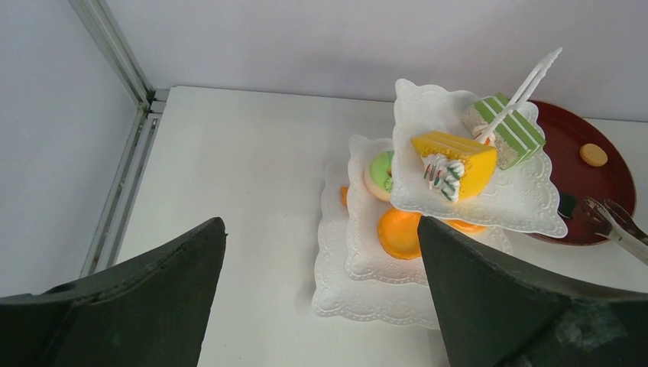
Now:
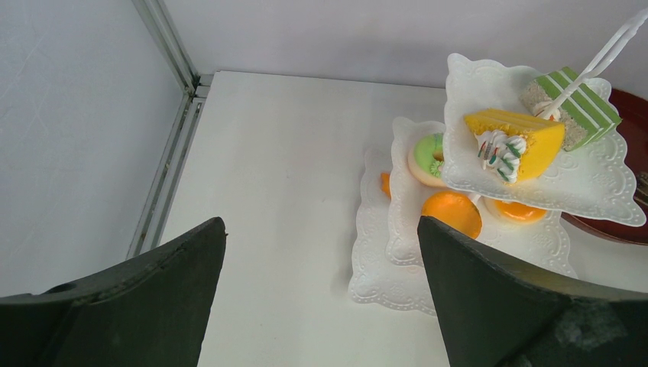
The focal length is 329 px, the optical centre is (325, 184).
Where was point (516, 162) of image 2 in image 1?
[456, 184]
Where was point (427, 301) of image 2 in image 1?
[388, 310]
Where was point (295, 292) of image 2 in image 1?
[259, 310]
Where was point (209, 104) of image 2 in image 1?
[166, 120]
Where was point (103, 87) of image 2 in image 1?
[47, 107]
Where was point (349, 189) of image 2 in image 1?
[310, 204]
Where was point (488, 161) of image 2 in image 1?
[433, 182]
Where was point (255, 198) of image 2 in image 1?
[216, 216]
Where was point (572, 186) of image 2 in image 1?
[507, 202]
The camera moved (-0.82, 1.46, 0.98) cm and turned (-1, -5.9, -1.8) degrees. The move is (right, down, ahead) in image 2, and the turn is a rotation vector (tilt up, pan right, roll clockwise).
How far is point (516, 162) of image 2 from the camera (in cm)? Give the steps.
Match in image 1: (456, 184)
Lens distortion: small
Without the rotation = (456, 184) rotated by (1, 5.9, 1.8) degrees = (497, 183)
Shift in y = 183 − 162 = 21 px
Pixels from centre = 183 − 184 = -1 px
Depth = (focal length × move down − pixels from centre × move ahead) ÷ shift = (329 × 1.46 − (-1) × 0.98) ÷ 21 = (480.34 − (-0.98)) ÷ 21 = 481.32 ÷ 21 = 22.9 cm
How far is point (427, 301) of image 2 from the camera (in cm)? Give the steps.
Match in image 1: (388, 310)
Lens distortion: small
Without the rotation = (388, 310) rotated by (1, 5.9, 1.8) degrees = (419, 309)
Shift in x = 419 − 427 = -8 px, too small to triangulate
Estimated depth ≈ 45.2 cm
